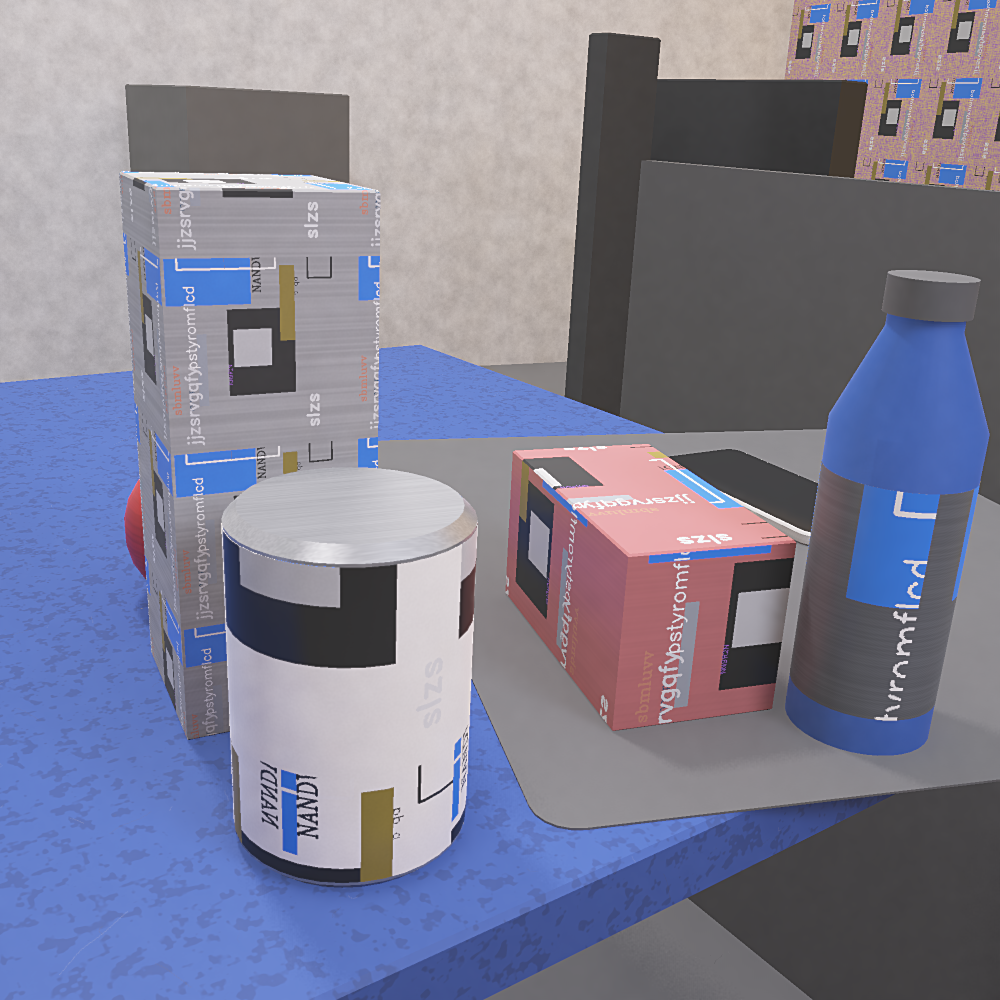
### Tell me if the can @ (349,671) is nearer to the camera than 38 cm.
Yes.

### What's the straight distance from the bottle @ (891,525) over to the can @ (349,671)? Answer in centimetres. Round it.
20

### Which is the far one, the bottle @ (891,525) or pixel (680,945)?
pixel (680,945)

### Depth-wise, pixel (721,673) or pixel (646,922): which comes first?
pixel (721,673)

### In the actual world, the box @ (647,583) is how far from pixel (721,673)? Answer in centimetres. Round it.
5

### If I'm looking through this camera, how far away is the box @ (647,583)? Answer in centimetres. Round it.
39

